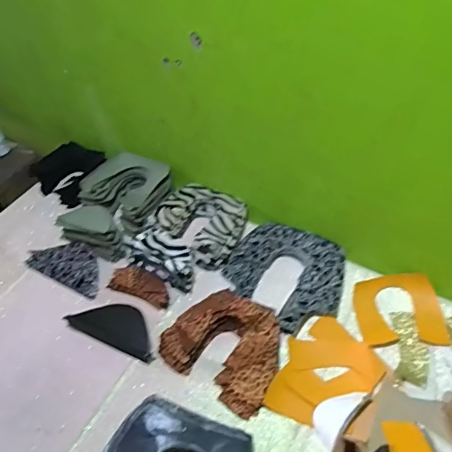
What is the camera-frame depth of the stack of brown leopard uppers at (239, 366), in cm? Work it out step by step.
Edges: (161, 333), (262, 405)
Actual size across the line of sight ≈ 18.4 cm
Apparent size = √((262 − 161)² + (405 − 333)²) = 124 px
Focal length ≈ 450 px
Depth = focal length × actual size ÷ apparent size = 450 × 18.4 ÷ 124 = 66.8 cm
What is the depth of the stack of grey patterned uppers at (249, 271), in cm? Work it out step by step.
Edges: (245, 236), (336, 314)
Actual size across the line of sight ≈ 20.0 cm
Apparent size = √((336 − 245)² + (314 − 236)²) = 120 px
Depth = focal length × actual size ÷ apparent size = 450 × 20.0 ÷ 120 = 75.0 cm
